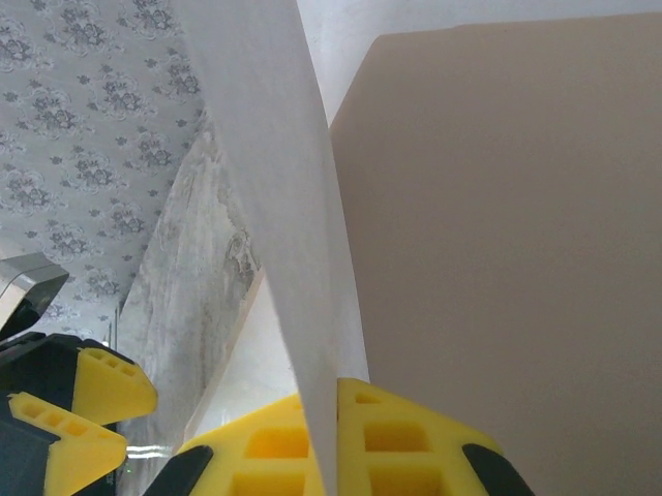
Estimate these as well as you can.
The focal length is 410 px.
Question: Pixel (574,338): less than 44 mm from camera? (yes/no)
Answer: No

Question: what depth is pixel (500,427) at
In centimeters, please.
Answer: 11.1 cm

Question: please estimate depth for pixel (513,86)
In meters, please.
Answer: 0.140 m

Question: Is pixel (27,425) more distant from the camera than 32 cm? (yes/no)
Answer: No

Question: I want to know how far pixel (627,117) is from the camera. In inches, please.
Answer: 4.2 in

